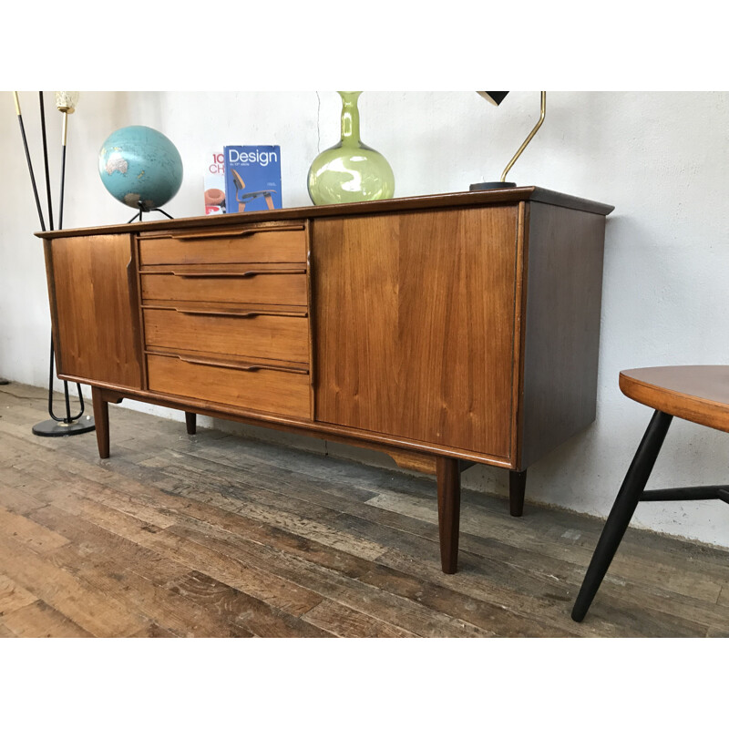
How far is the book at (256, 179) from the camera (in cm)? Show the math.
Endpoints: (252, 145), (252, 211)
Real size ~ 20.6 cm
Apparent size = 211 - 145 = 66 px
Focal length ~ 590 px
Depth = focal length * real size / apparent size = 590 * 20.6 / 66 = 184.2 cm
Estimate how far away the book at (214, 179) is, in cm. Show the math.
Endpoints: (213, 152), (214, 214)
Real size ~ 22.6 cm
Apparent size = sqrt((214 - 213)**2 + (214 - 152)**2) = 62 px
Depth = focal length * real size / apparent size = 590 * 22.6 / 62 = 215.1 cm
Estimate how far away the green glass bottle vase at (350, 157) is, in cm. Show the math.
Endpoints: (350, 91), (350, 203)
Real size ~ 29.0 cm
Apparent size = 203 - 91 = 112 px
Depth = focal length * real size / apparent size = 590 * 29.0 / 112 = 152.8 cm
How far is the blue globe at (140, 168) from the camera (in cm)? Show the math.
Endpoints: (142, 126), (143, 211)
Real size ~ 28.6 cm
Apparent size = sqrt((143 - 142)**2 + (211 - 126)**2) = 85 px
Depth = focal length * real size / apparent size = 590 * 28.6 / 85 = 198.5 cm
